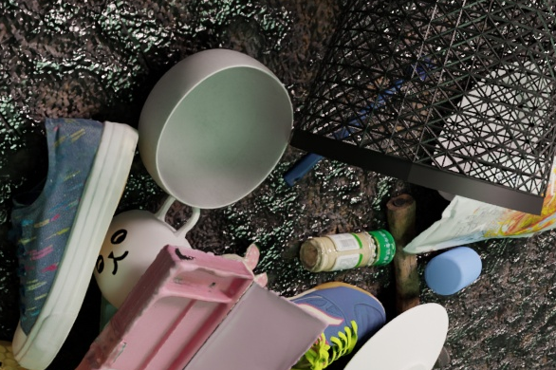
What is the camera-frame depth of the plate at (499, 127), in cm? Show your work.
Edge pixels: (524, 60), (524, 191)
Real size across the line of sight ≈ 14.7 cm
Apparent size = 191 - 60 = 131 px
Focal length ≈ 870 px
Depth = focal length · real size / apparent size = 870 · 14.7 / 131 = 97.6 cm
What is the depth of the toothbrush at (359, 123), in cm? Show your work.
Edge pixels: (284, 181), (429, 63)
Real size across the line of sight ≈ 18.6 cm
Apparent size = √((429 - 284)² + (181 - 63)²) = 187 px
Depth = focal length · real size / apparent size = 870 · 18.6 / 187 = 86.5 cm
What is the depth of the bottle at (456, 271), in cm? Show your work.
Edge pixels: (424, 269), (481, 269)
Real size across the line of sight ≈ 7.0 cm
Apparent size = 481 - 424 = 57 px
Depth = focal length · real size / apparent size = 870 · 7.0 / 57 = 106.8 cm
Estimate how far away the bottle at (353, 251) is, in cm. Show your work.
Edge pixels: (299, 257), (395, 245)
Real size across the line of sight ≈ 10.6 cm
Apparent size = √((395 - 299)² + (257 - 245)²) = 97 px
Depth = focal length · real size / apparent size = 870 · 10.6 / 97 = 95.1 cm
